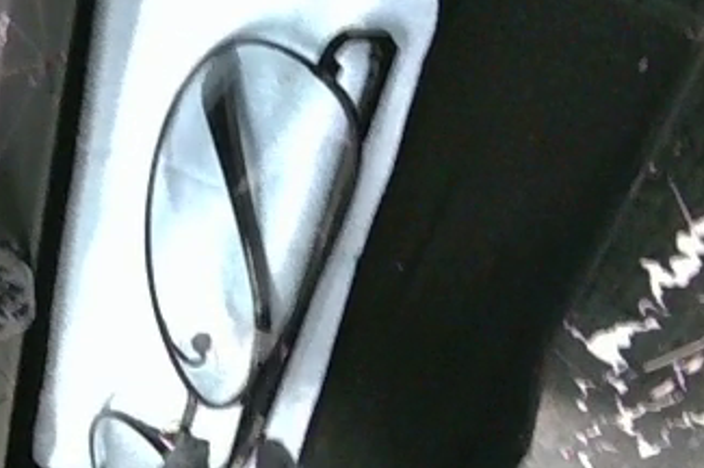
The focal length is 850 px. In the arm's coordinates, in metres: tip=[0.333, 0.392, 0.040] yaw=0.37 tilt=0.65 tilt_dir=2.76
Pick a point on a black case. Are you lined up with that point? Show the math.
Black case: pixel (557, 79)
Going straight down, the gripper lands at: (256, 297)
Gap right in the image: about 0.046 m
Gap up in the image: about 0.046 m
Image right, in the arm's axes = (cos(yaw), sin(yaw)) = (cos(0.37), sin(0.37)) = (0.932, 0.362)
Image up, in the arm's axes = (-sin(yaw), cos(yaw)) = (-0.362, 0.932)
Move = gap right * image right + gap up * image up = 0.046 * (0.932, 0.362) + 0.046 * (-0.362, 0.932) = (0.026, 0.060) m
Target = tip + move = (0.333, 0.392) + (0.026, 0.060) = (0.359, 0.452) m
Length of the move = sqrt(0.026^2 + 0.060^2) = 0.065 m
Lined up (within 0.02 m)? 0.065 >= 0.02, so no
